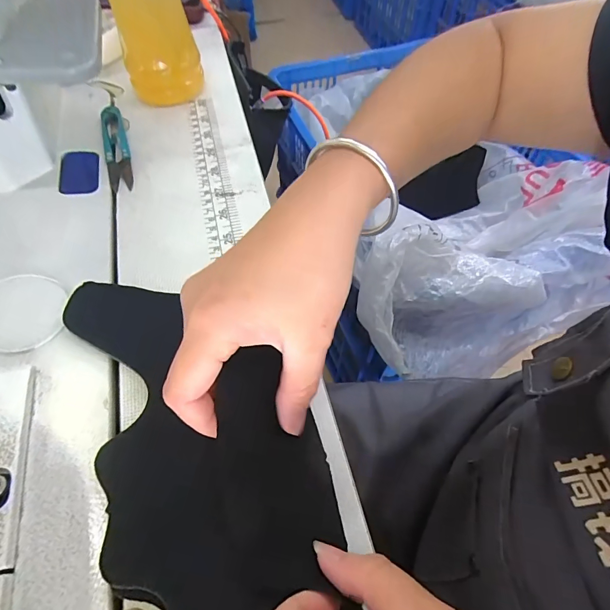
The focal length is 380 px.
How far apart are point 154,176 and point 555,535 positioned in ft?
1.250

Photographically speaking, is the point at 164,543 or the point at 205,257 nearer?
the point at 164,543

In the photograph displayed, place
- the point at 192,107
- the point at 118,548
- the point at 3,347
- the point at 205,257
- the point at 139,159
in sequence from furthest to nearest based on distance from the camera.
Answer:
the point at 192,107, the point at 139,159, the point at 205,257, the point at 3,347, the point at 118,548

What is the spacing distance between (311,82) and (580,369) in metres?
0.748

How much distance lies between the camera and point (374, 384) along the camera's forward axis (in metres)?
0.438

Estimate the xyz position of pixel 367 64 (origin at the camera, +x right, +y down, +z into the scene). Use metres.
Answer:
(0.133, -0.510, 0.807)

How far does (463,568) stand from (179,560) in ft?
0.716

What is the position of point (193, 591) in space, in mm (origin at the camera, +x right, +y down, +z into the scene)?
(-48, 123, 164)

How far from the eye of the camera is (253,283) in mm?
159

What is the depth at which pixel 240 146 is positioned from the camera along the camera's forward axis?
335mm

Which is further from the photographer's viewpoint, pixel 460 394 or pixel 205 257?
pixel 460 394

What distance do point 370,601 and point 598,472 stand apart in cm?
17.9

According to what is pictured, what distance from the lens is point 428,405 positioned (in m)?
0.397

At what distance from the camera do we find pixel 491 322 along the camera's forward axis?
55.4 cm

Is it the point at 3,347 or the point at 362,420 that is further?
the point at 362,420

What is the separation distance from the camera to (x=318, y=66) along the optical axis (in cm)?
77.2

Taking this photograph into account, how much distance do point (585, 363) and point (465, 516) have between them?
0.158m

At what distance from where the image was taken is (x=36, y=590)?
166 mm

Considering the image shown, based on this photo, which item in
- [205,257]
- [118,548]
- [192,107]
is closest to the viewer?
[118,548]

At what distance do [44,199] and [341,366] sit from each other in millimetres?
720

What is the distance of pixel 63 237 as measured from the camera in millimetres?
270

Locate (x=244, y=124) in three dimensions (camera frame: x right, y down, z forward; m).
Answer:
(-0.056, -0.167, 0.354)

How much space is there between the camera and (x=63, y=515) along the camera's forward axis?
183mm
